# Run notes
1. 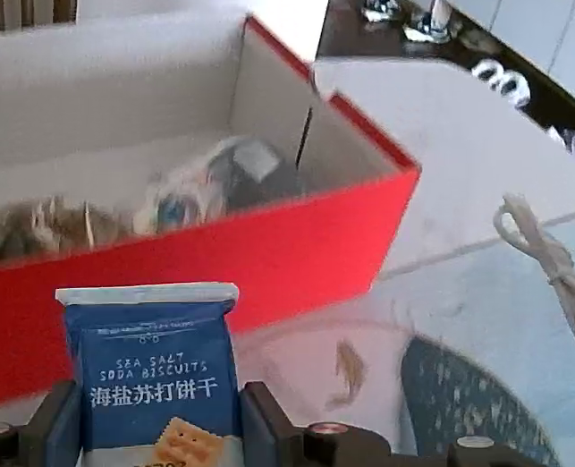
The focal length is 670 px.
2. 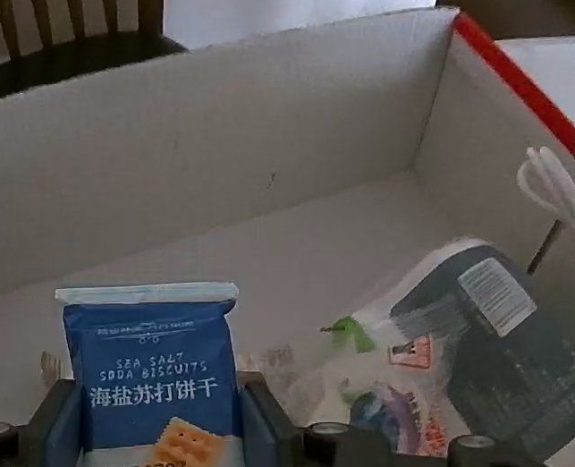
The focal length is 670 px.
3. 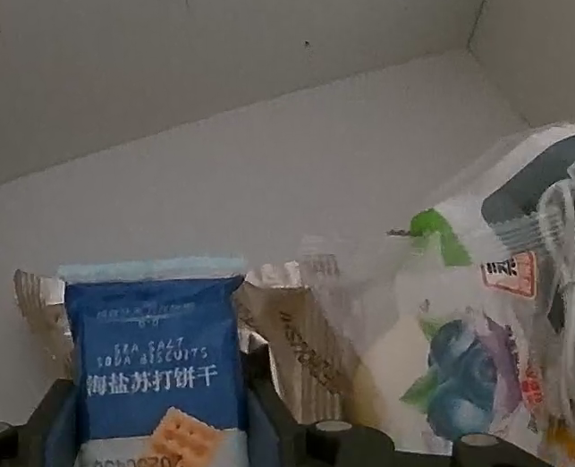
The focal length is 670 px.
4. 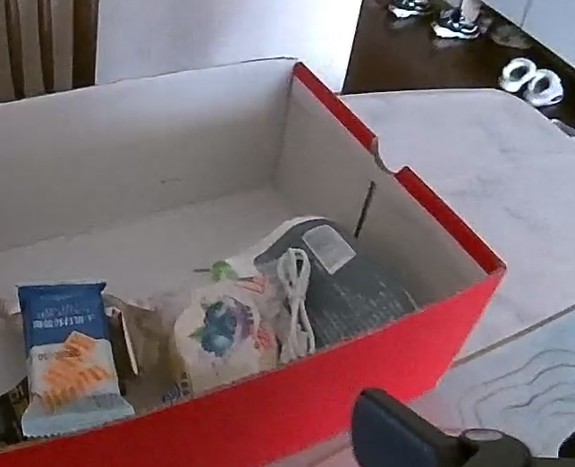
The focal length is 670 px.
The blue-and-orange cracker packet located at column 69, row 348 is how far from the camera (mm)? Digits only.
301
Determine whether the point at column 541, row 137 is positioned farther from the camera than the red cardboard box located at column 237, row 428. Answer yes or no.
yes
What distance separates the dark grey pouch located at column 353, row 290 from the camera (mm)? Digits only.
371
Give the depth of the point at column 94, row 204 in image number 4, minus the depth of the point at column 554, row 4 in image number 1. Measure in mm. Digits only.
-1823
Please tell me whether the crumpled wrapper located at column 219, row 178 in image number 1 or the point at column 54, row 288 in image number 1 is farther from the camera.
crumpled wrapper located at column 219, row 178 in image number 1
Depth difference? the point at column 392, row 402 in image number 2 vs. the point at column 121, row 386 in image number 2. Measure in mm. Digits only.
85
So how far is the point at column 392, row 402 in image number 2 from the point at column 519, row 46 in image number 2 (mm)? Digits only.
363
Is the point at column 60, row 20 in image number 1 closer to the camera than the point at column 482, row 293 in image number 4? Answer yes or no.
no
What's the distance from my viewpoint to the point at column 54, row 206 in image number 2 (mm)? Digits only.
275
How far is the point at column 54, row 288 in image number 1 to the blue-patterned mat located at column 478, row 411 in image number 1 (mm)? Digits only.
272
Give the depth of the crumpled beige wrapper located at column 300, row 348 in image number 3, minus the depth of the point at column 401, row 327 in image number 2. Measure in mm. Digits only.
-86
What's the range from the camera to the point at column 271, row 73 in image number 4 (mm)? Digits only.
438
